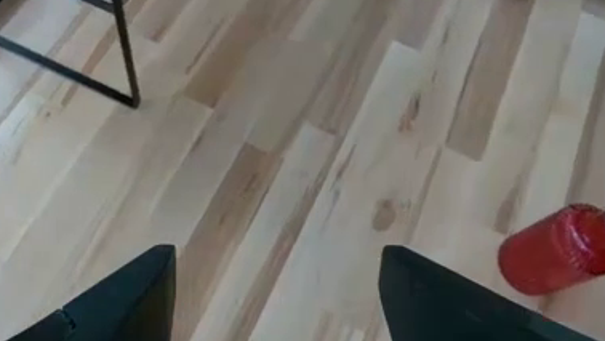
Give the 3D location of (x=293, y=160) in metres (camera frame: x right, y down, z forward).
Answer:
(-0.010, -0.009, 0.519)

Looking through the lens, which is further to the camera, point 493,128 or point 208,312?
point 493,128

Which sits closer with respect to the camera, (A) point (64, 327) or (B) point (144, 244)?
(A) point (64, 327)

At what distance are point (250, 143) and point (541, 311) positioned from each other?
0.31m

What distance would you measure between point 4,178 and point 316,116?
0.31 meters

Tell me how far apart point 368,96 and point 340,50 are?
0.07 m

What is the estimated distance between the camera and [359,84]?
0.57 meters

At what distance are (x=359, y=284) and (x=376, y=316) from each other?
31mm

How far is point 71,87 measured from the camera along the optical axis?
0.51m

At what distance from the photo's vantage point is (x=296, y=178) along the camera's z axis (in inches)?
20.14

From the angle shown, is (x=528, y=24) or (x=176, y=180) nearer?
(x=176, y=180)

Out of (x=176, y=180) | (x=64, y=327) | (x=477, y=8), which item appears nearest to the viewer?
(x=64, y=327)

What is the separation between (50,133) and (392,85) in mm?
360

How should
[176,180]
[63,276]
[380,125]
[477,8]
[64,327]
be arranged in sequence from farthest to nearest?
[477,8] > [380,125] > [176,180] > [63,276] > [64,327]

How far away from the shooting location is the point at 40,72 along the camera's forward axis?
0.51m

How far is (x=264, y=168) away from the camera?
510 mm

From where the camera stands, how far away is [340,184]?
0.52 m

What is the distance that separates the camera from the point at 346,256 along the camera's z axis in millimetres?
486

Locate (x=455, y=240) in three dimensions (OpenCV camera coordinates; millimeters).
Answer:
(143, 67, 510)

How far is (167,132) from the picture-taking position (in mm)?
509

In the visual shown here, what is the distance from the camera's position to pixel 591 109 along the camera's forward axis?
60.1cm

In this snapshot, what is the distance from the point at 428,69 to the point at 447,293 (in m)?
0.54

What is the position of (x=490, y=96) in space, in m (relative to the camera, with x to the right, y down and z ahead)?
(0.201, -0.079, 0.588)
